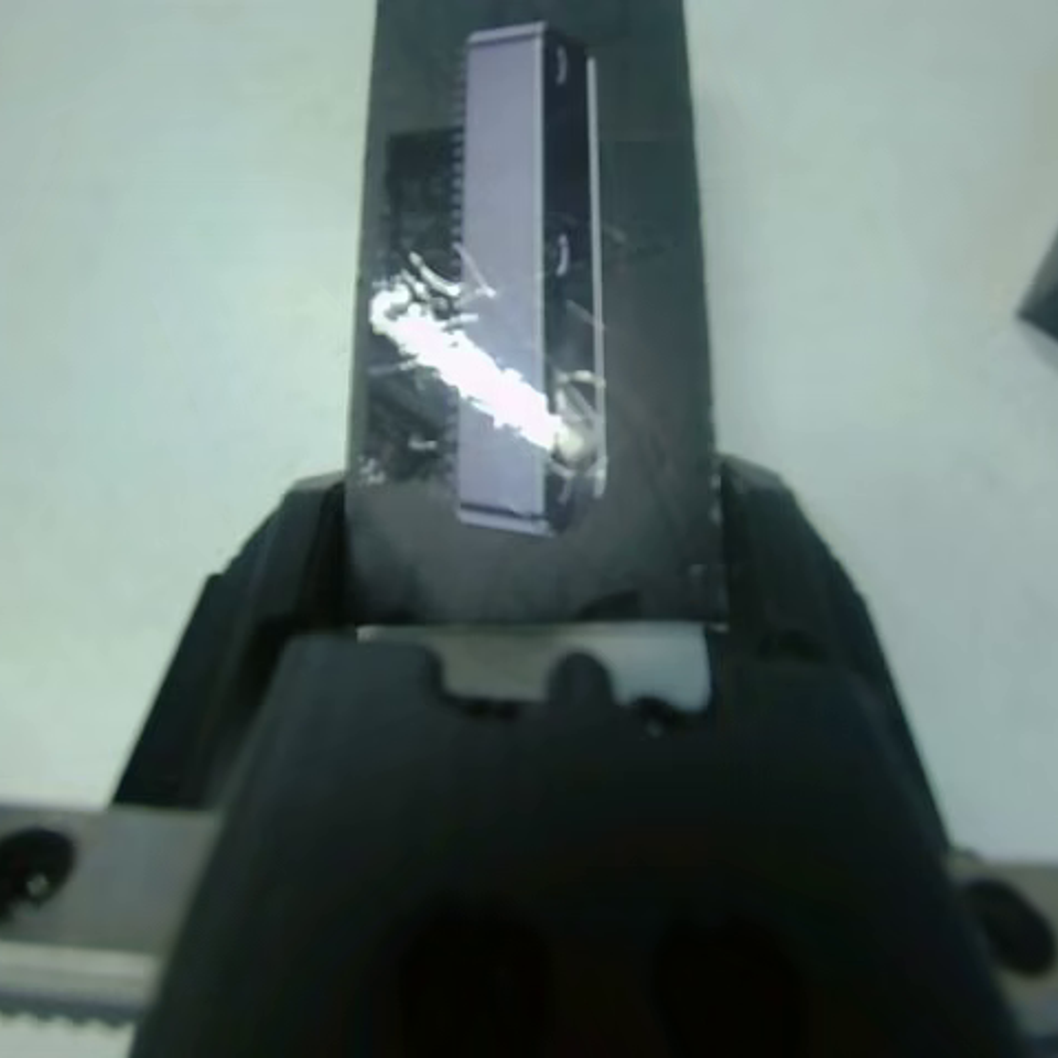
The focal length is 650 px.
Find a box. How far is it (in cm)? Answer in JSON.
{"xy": [534, 468], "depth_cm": 9.4}
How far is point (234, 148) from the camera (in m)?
0.134
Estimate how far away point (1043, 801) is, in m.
0.115
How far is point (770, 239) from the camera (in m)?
0.134
